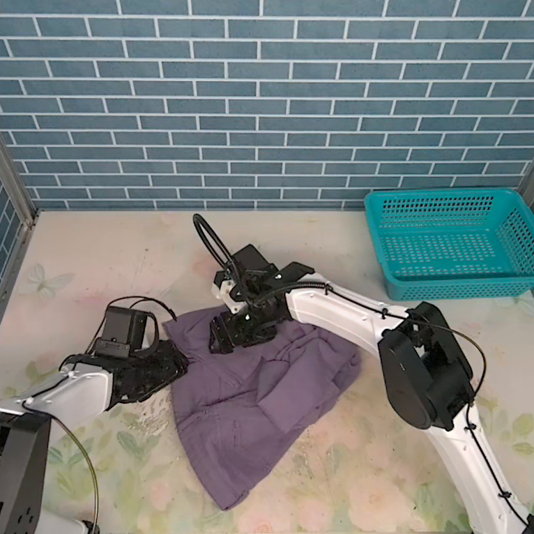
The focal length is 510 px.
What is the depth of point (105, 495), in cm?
83.0
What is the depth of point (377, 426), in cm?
90.1
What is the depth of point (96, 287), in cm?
109.3
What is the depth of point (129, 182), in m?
1.212
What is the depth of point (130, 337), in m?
0.755
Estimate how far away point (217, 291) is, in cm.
94.3
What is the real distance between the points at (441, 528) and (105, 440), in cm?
56.6
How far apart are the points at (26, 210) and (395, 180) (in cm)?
88.3
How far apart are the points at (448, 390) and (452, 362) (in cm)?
3.5
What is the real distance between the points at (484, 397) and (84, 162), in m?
0.957
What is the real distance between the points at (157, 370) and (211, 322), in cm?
13.0
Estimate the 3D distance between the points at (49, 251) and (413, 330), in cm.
85.4
